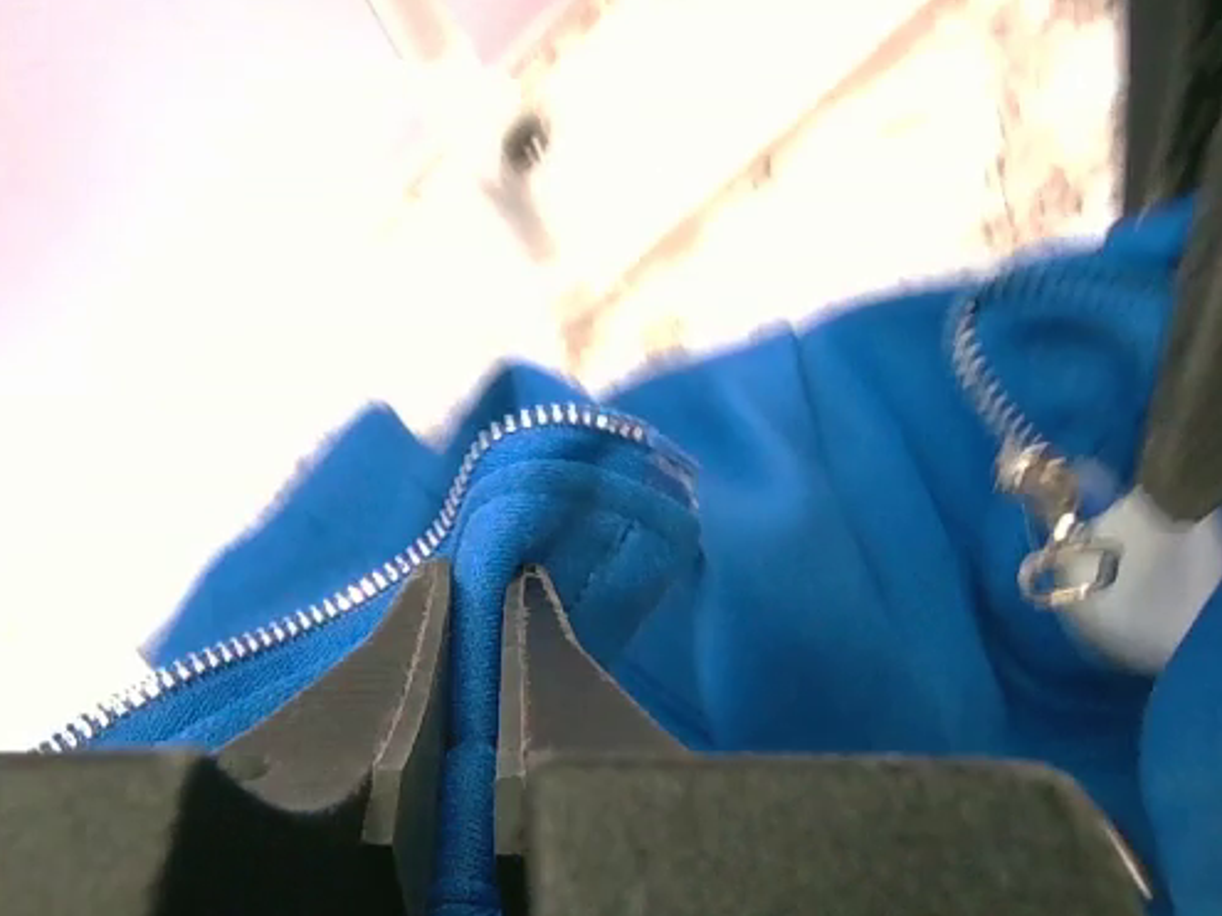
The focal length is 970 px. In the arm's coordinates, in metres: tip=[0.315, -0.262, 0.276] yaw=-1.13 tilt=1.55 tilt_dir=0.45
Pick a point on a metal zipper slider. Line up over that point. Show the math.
Metal zipper slider: pixel (1072, 551)
Going straight down, the gripper lands at: (485, 588)
Error right in the image ≈ 0.090 m
Error up in the image ≈ 0.014 m
Image right, in the arm's axes = (cos(yaw), sin(yaw)) = (cos(-1.13), sin(-1.13)) = (0.427, -0.904)
Image up, in the arm's axes = (-sin(yaw), cos(yaw)) = (0.904, 0.427)
Move = error right × image right + error up × image up = 0.090 × (0.427, -0.904) + 0.014 × (0.904, 0.427) = (0.051, -0.075) m
Target = tip + move = (0.315, -0.262) + (0.051, -0.075) = (0.366, -0.337) m
Distance to move = √(0.051² + (-0.075)²) = 0.091 m
Lined up before moving (within 0.02 m)? 0.091 ≥ 0.02, so no
